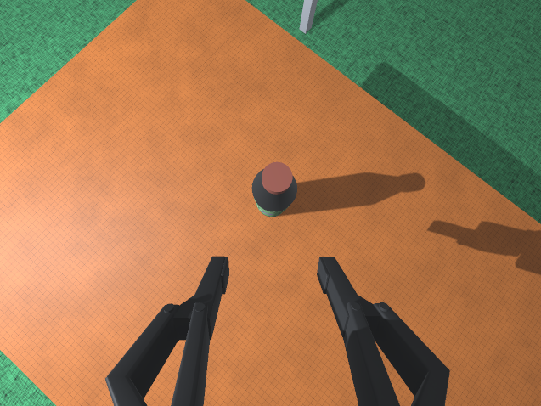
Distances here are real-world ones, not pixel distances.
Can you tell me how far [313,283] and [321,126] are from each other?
296 mm

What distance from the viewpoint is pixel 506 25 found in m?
1.48

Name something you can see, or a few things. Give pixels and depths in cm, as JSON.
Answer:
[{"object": "bottle", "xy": [275, 184], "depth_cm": 19.7}]

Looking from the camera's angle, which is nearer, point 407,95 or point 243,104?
point 243,104

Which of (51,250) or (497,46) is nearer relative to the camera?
(51,250)

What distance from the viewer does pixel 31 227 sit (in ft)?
1.19

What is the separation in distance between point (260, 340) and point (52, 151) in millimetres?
510

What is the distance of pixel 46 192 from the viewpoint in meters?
0.37

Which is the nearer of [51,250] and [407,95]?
[51,250]

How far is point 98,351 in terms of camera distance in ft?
1.12

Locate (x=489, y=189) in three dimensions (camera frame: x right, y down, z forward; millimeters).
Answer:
(421, -26, 389)

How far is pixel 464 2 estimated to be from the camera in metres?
1.50

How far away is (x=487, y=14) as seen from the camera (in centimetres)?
149.1

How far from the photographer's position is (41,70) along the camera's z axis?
136.5cm

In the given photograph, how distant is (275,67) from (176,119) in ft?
0.73

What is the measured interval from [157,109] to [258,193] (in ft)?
1.02

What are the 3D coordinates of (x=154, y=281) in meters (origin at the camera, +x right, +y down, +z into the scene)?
(-0.201, 0.136, 0.356)

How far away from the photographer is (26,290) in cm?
35.0
